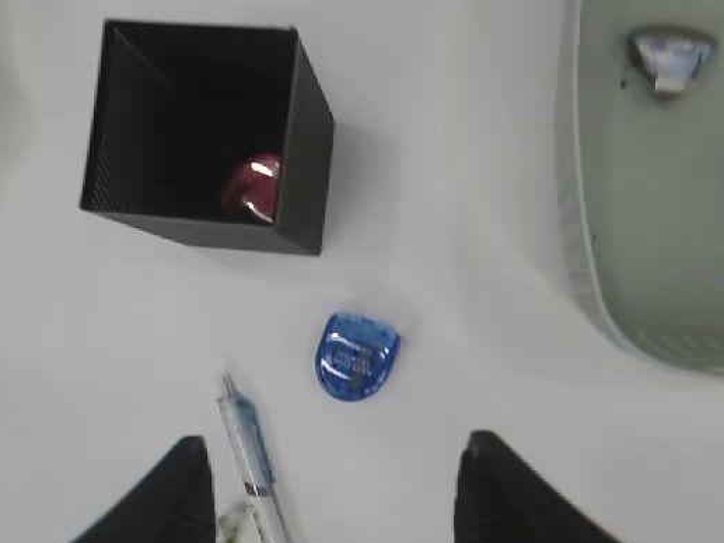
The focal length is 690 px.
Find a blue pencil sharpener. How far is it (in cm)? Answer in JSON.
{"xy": [356, 358], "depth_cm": 32.4}
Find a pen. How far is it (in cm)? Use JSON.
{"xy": [262, 517], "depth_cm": 33.4}
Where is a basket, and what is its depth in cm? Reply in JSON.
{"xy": [574, 210], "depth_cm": 25.1}
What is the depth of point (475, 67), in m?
0.336
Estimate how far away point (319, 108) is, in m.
0.297
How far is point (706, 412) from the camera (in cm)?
31.6
